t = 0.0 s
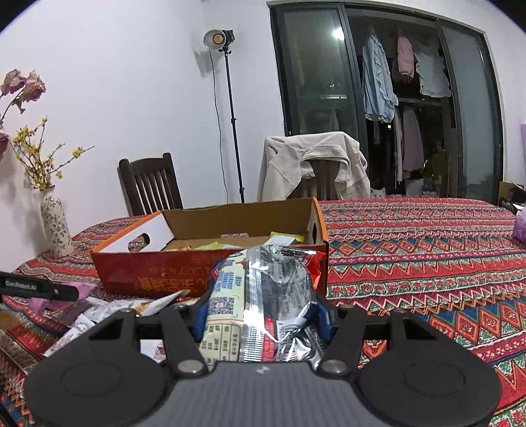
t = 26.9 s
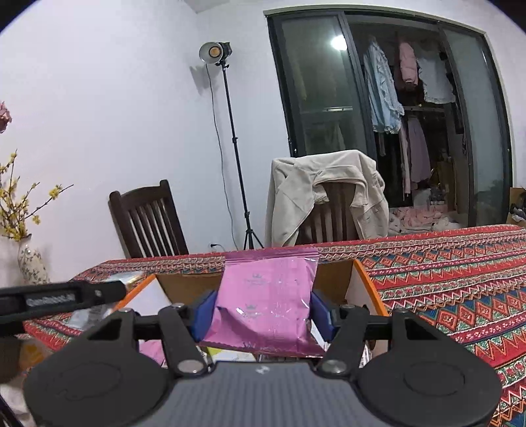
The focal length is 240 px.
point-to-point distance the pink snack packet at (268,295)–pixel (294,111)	6.3 feet.
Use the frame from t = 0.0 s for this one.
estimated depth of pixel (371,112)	7.1 feet.
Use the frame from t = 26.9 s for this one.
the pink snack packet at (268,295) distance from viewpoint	0.4 feet.
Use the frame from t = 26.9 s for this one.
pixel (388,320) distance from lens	0.3 feet.
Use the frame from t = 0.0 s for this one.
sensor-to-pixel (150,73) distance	3.3 feet.
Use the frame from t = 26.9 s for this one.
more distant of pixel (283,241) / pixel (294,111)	Pixel (294,111).
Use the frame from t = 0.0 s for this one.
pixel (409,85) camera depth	6.9 feet.
